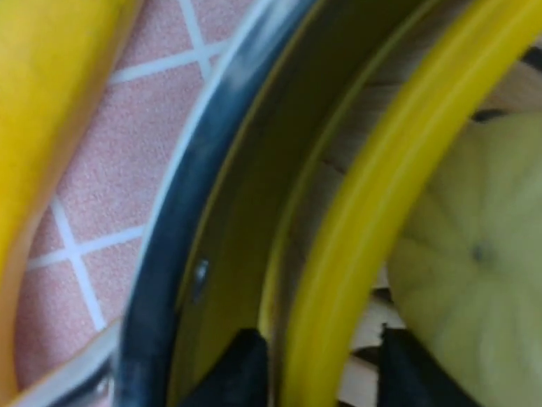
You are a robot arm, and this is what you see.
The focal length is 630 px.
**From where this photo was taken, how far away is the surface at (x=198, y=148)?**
9.5 centimeters

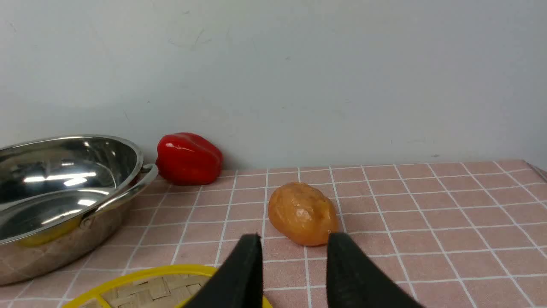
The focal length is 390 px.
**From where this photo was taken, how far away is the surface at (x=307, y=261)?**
41.8 centimeters

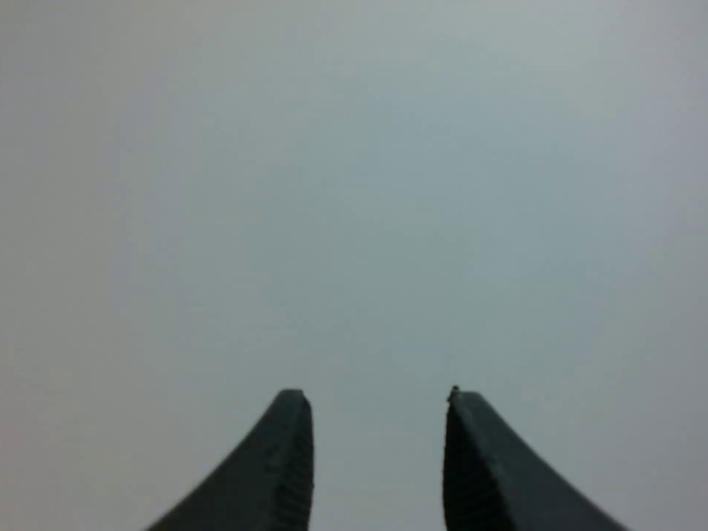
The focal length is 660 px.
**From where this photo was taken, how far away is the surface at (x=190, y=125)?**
34.6 centimeters

